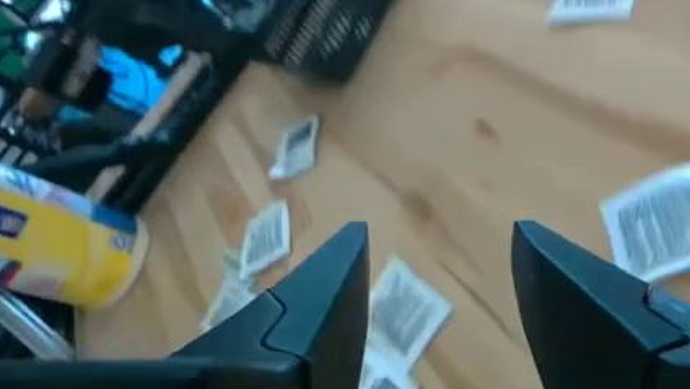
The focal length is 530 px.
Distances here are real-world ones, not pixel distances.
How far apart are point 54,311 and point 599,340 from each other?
71.7cm

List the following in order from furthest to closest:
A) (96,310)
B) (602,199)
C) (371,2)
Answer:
(96,310), (371,2), (602,199)

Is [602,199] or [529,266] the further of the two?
[602,199]

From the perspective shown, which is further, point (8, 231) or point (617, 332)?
point (8, 231)

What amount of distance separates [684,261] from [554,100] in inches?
4.95

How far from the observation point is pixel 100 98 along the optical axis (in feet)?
1.257

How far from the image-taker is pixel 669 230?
23.0cm

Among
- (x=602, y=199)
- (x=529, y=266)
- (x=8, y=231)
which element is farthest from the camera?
(x=8, y=231)

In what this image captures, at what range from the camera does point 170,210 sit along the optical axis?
61.2 centimetres

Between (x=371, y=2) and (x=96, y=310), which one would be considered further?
(x=96, y=310)

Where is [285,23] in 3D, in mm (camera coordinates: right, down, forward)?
(-58, -169, 522)

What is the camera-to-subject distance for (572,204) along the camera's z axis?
0.903 feet

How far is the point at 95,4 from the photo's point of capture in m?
0.344

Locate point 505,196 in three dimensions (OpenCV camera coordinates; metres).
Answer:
(0.095, 0.001, 0.307)

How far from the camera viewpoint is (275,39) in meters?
0.519

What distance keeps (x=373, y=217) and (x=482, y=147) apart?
0.094 m

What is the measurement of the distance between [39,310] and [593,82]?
64.7 cm

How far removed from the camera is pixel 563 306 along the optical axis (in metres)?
0.081

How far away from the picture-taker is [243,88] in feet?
2.025

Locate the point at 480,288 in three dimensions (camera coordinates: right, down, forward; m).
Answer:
(0.076, 0.053, 0.295)

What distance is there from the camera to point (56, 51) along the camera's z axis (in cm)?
33.9

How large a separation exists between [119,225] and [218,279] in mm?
172

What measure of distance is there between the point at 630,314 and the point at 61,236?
56.8cm
